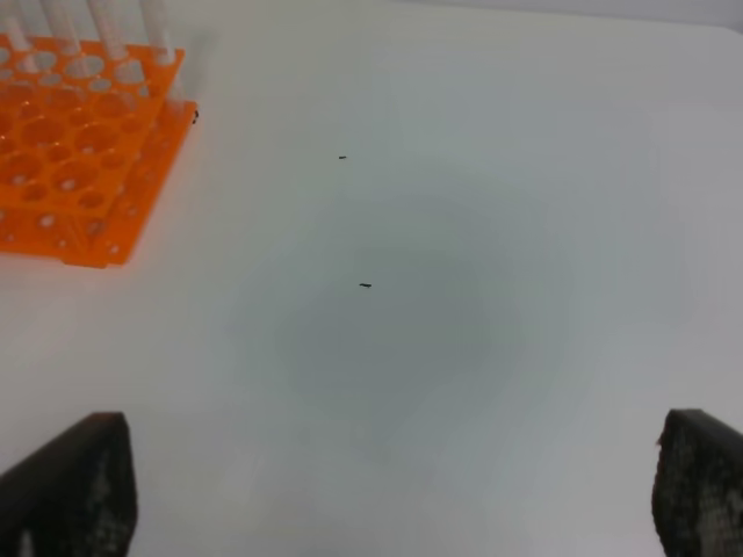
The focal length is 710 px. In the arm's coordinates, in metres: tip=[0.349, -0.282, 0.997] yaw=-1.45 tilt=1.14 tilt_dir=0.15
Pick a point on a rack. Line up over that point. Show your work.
Rack: pixel (81, 151)
Going straight down, the gripper lands: below the image
Offset right in the image ≈ -0.193 m
Offset up in the image ≈ 0.323 m
Image right, in the arm's axes = (cos(yaw), sin(yaw)) = (cos(-1.45), sin(-1.45)) = (0.121, -0.993)
Image up, in the arm's axes = (-sin(yaw), cos(yaw)) = (0.993, 0.121)
Move = offset right × image right + offset up × image up = -0.193 × (0.121, -0.993) + 0.323 × (0.993, 0.121) = (0.297, 0.231) m
New position = tip + move = (0.349, -0.282) + (0.297, 0.231) = (0.646, -0.051) m
Length of the move = √(0.297² + 0.231²) = 0.376 m
Lined up before moving (within 0.02 m)? 0.376 ≥ 0.02, so no
